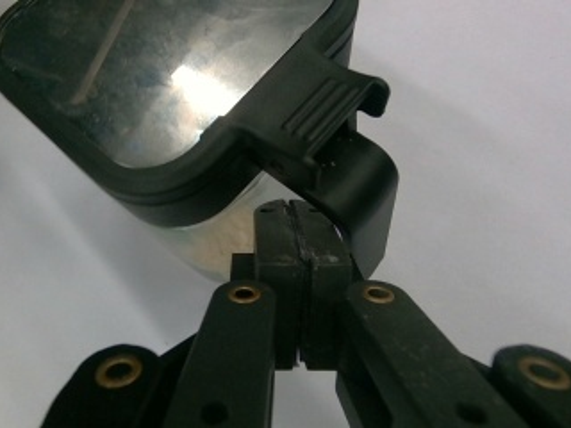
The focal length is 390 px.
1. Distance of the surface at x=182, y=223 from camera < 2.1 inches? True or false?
False
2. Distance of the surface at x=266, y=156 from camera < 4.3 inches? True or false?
True
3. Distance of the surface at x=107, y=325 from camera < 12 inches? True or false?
True
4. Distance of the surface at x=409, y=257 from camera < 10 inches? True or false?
True
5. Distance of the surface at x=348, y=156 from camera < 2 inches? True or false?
False
